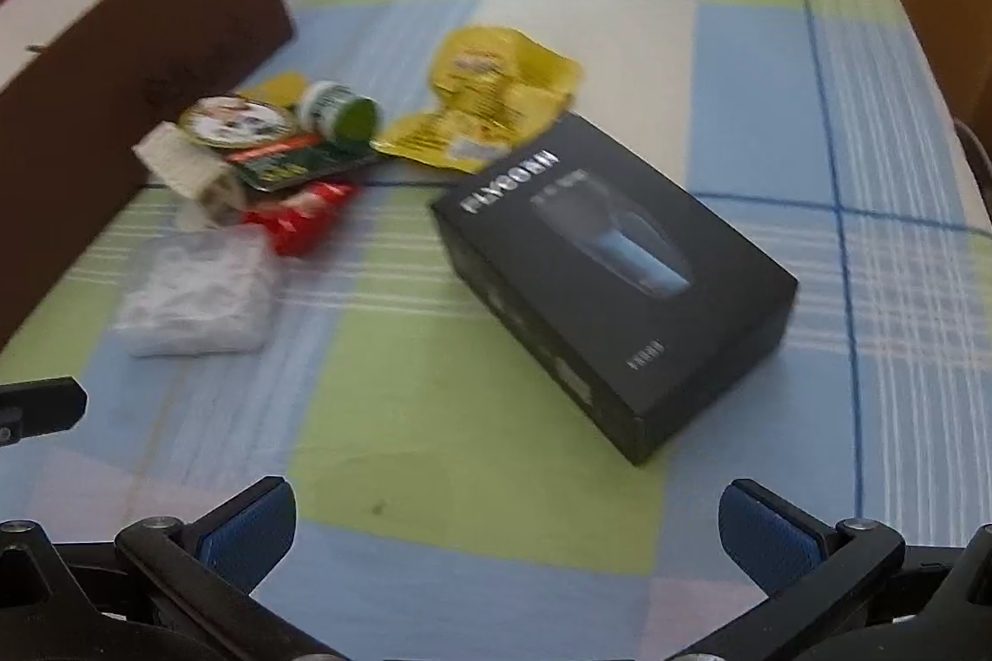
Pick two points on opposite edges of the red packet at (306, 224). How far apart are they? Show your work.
Actual span ≈ 2.8 cm
Opposite edges: (295, 193), (315, 247)
Apparent span = √((315 - 295)² + (247 - 193)²) = 58 px
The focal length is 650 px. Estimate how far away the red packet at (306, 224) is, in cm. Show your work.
Distance = focal length × actual span / apparent span = 650 × 2.8 / 58 = 31.4 cm
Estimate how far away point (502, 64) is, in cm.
33.5
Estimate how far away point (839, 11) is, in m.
0.359
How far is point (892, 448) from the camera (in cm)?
22.2
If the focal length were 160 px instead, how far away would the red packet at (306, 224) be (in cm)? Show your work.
Distance = focal length × actual span / apparent span = 160 × 2.8 / 58 = 7.7 cm
